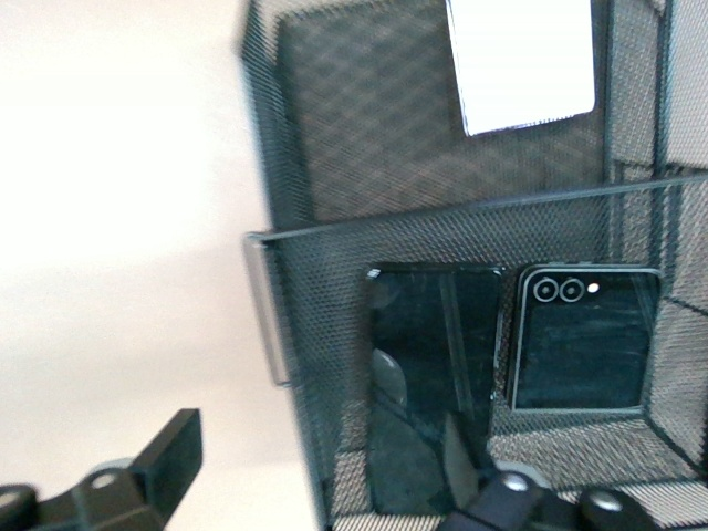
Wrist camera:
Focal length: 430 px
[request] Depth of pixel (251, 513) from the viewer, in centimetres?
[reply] The camera is 42.4cm from pixel (251, 513).
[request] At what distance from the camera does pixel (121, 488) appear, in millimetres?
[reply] It's about 104mm away.
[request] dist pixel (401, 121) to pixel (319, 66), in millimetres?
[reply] Roughly 73mm in a straight line.
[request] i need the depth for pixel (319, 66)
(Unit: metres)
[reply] Roughly 0.318m.
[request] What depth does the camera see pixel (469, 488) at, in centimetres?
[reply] Maybe 11.9cm.
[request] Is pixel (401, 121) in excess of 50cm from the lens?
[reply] no
